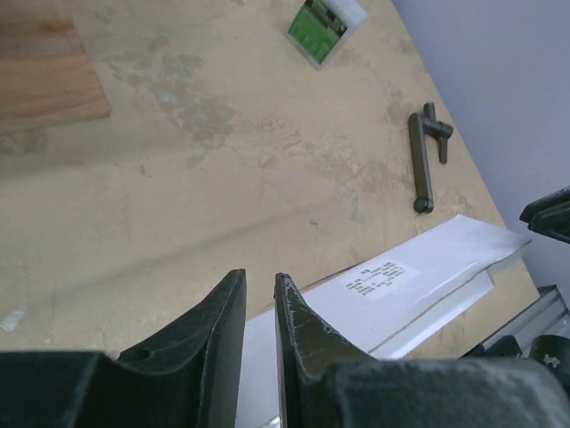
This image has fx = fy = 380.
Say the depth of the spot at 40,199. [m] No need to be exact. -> 0.37 m.
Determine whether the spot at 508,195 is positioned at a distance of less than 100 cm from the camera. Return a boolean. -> True
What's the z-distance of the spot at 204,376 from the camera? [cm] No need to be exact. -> About 6 cm.
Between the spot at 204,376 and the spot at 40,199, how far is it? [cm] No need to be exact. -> Just about 39 cm.
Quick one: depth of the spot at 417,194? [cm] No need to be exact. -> 64 cm.
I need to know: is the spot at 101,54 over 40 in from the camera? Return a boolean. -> False
